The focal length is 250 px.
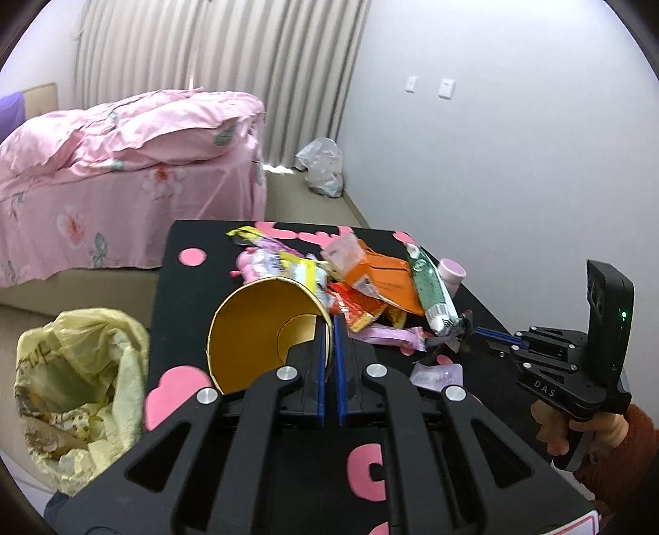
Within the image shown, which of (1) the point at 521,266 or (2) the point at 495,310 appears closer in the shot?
(1) the point at 521,266

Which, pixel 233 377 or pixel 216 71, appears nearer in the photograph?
pixel 233 377

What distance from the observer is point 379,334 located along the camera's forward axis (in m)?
0.28

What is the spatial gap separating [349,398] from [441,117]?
112.1 cm

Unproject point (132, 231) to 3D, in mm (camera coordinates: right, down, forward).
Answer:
(-452, -73, 460)

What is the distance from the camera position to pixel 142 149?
36.7 centimetres

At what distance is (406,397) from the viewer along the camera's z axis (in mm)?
66

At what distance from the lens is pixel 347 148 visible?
74.67 inches

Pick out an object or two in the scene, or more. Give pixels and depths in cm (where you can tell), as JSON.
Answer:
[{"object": "red paper cup", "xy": [263, 325], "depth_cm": 15.1}, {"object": "yellow bin bag", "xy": [78, 383]}]

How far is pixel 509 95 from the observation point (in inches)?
20.19

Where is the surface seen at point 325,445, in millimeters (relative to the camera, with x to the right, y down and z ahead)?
(-1, 154, 173)

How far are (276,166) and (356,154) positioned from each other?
0.84 meters

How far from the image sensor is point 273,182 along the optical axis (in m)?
1.94

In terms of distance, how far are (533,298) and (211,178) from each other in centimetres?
85.7

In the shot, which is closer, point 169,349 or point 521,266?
point 169,349

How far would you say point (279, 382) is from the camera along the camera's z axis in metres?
0.07

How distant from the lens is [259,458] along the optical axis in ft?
0.14

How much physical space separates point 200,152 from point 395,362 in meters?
0.48
